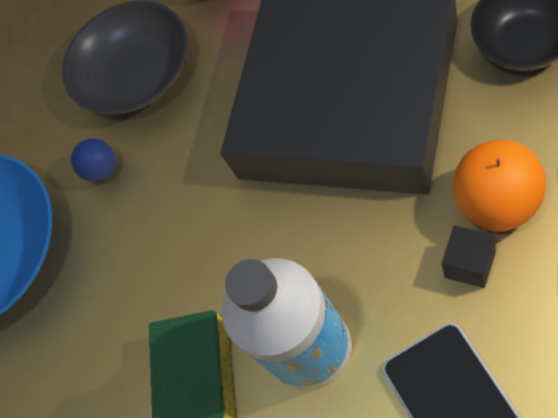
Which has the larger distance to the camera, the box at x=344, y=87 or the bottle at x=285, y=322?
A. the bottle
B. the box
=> B.
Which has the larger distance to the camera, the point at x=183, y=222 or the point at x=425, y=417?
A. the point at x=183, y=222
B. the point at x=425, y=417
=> A.
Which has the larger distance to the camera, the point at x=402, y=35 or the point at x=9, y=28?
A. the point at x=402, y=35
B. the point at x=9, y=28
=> B.
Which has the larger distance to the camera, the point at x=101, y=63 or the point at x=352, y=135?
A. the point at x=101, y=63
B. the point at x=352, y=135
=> A.
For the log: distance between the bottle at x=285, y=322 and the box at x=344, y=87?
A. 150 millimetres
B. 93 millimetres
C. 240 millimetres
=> C.
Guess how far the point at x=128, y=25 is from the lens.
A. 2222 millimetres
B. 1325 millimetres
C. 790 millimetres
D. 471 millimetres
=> C.
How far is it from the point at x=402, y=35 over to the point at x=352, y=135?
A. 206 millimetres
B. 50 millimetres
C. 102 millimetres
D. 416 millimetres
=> C.
